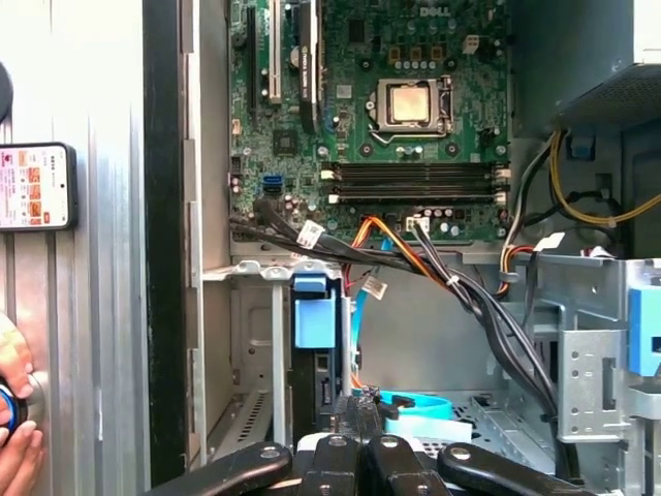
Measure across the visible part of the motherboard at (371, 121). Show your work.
True size ≈ 24.0 cm
Endpoints: (231, 121), (507, 121)
Size in the image = 507 − 231 = 276 px
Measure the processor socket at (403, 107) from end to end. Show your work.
True size ≈ 7.4 cm
Endpoints: (367, 109), (451, 106)
Size in the image = √((451 − 367)² + (109 − 106)²) = 84 px
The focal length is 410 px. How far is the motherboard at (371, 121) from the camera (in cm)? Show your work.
Depth = focal length × true size / size in the image = 410 × 24.0 / 276 = 35.7 cm
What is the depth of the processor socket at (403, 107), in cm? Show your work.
Depth = focal length × true size / size in the image = 410 × 7.4 / 84 = 36.1 cm
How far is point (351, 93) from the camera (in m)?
0.35
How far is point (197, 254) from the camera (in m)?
0.21
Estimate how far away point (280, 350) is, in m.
0.22
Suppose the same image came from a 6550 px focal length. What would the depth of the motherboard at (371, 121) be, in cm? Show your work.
Depth = focal length × true size / size in the image = 6550 × 24.0 / 276 = 569.6 cm
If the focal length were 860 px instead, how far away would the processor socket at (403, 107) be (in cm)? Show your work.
Depth = focal length × true size / size in the image = 860 × 7.4 / 84 = 75.8 cm
